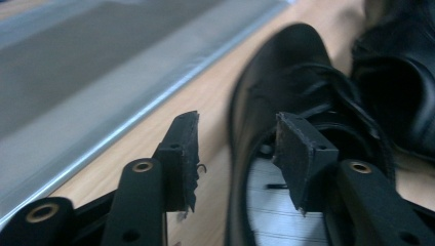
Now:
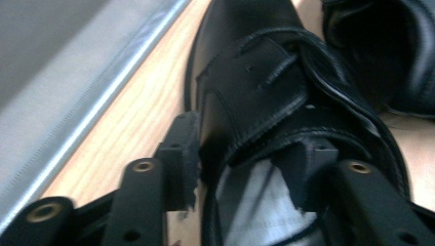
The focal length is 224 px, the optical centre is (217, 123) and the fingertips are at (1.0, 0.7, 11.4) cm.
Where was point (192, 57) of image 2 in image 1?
[243, 77]
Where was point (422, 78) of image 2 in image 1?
[424, 125]
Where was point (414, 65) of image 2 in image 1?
[419, 114]
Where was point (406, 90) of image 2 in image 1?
[411, 132]
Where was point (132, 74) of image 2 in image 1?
[181, 89]
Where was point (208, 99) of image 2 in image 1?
[257, 103]
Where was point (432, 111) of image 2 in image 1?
[430, 154]
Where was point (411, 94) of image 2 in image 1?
[414, 136]
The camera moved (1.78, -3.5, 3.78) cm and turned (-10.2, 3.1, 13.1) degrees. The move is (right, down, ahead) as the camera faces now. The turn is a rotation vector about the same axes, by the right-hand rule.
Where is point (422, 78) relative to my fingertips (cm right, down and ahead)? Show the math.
In image 1: (424, 125)
Lens distortion: small
Corrected for the turn = (424, 125) rotated by (10.2, -3.1, -13.1) degrees = (400, 41)
Shift in y = 41 - 78 = -37 px
Pixels from centre = 41 - 123 = -82 px
Depth = (focal length * move down - pixels from centre * move ahead) / shift = (224 * (-3.5) - (-82) * 3.78) / (-37) = (-784 - (-309.96)) / (-37) = -474.04 / (-37) = 12.8 cm
Right of the camera = (x - centre x) * depth / focal length = (422 - 217) * 12.8 / 224 = 11.7 cm
Down from the camera = (y - centre y) * depth / focal length = (78 - 123) * 12.8 / 224 = -2.6 cm
From the fingertips = (right, down, depth) - fingertips = (11.7, -2.6, 12.8) - (1.0, 0.7, 11.4) = (10.7, -3.3, 1.4) cm
Between the fingers? no
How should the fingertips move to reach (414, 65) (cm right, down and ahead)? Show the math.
In image 1: (419, 114)
Lens distortion: small
Corrected for the turn = (419, 114) rotated by (10.2, -3.1, -13.1) degrees = (394, 30)
Shift in y = 30 - 65 = -35 px
Pixels from centre = 30 - 123 = -93 px
Depth = (focal length * move down - pixels from centre * move ahead) / shift = (224 * (-3.5) - (-93) * 3.78) / (-35) = (-784 - (-351.54)) / (-35) = -432.46 / (-35) = 12.4 cm
Right of the camera ≈ 11.1 cm
Down from the camera ≈ -3.2 cm
From the fingertips = (right, down, depth) - fingertips = (11.1, -3.2, 12.4) - (1.0, 0.7, 11.4) = (10.1, -3.9, 1.0) cm
Between the fingers? no
